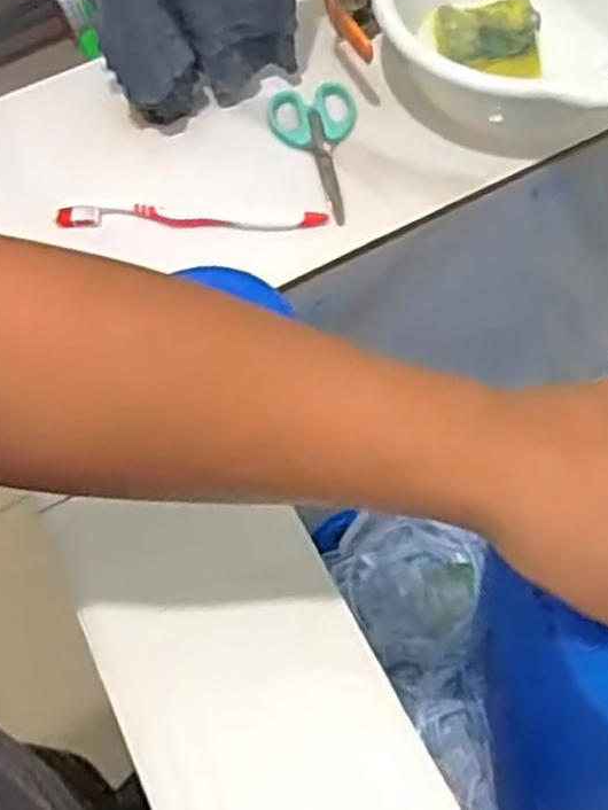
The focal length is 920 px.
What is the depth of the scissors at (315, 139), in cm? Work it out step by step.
Edges: (266, 107), (345, 219)
True span across the view: about 9.9 cm
Span in the image = sqrt((345 - 266)^2 + (219 - 107)^2) = 137 px
Distance = focal length * true span / span in the image = 920 * 9.9 / 137 = 66.5 cm
